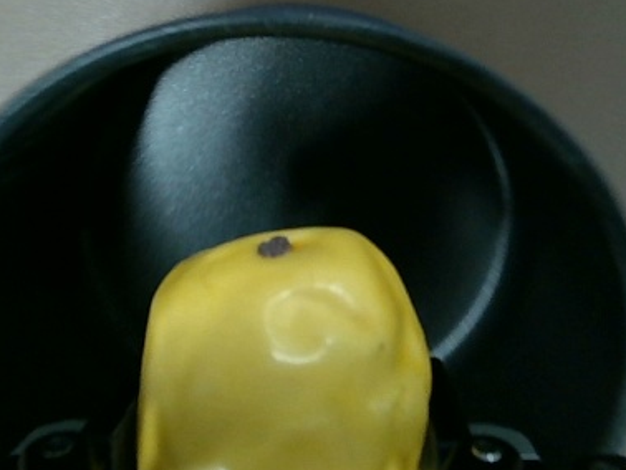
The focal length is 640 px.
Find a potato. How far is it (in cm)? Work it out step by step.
Position in the image: (285, 391)
Opposite edges: (139, 387), (429, 387)
Apparent size = 429 − 139 = 290 px
Real size ≈ 6.0 cm
Depth = focal length × real size / apparent size = 640 × 6.0 / 290 = 13.2 cm
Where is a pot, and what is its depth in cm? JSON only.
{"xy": [295, 136], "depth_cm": 20.1}
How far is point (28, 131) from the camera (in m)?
0.158
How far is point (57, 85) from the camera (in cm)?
15.1
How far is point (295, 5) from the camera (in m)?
0.151
